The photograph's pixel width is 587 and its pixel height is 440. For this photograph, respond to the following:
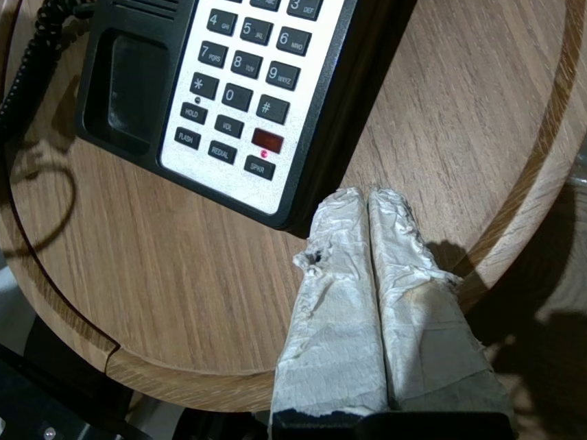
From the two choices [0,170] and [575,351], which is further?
[575,351]

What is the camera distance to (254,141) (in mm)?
201

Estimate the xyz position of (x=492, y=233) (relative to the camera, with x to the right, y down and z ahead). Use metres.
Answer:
(0.082, 0.006, 0.177)

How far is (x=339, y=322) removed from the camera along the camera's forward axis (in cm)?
7.7

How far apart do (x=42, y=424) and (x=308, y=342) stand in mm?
448

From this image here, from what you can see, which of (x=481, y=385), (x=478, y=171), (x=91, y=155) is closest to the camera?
(x=481, y=385)

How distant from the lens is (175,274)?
0.256 metres

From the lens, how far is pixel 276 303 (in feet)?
0.741

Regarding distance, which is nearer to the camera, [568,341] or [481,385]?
[481,385]

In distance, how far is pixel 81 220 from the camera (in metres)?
0.293

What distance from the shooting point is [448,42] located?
19.5 cm

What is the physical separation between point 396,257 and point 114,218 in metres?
0.231

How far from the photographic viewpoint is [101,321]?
0.914ft

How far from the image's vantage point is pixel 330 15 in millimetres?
181

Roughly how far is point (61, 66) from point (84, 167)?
0.071m

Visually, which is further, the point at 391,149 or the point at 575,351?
the point at 575,351

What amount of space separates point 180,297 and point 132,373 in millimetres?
50

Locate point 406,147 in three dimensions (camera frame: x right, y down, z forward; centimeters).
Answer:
(5.3, -3.4, 20.4)

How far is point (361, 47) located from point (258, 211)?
0.274 ft

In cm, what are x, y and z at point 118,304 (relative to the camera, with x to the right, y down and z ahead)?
(-10.5, 5.1, 27.3)

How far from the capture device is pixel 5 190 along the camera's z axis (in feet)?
1.077

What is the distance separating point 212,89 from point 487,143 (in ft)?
0.414

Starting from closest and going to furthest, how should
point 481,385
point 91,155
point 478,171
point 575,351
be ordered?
point 481,385, point 478,171, point 91,155, point 575,351
